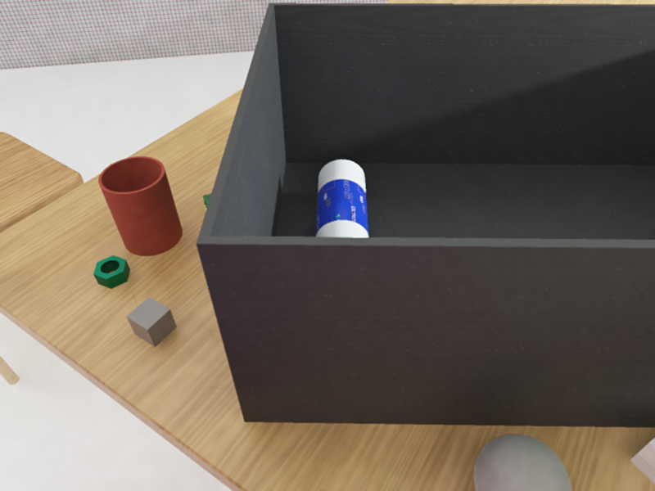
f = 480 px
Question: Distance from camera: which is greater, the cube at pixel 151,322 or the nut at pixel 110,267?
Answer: nut

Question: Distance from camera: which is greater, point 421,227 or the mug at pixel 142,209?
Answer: point 421,227

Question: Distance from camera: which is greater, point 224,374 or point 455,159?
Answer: point 455,159

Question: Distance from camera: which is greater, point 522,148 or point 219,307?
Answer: point 522,148

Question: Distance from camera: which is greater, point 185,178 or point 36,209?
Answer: point 36,209

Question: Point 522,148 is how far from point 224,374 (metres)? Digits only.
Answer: 0.507

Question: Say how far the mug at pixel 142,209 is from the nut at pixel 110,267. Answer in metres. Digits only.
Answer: 0.083

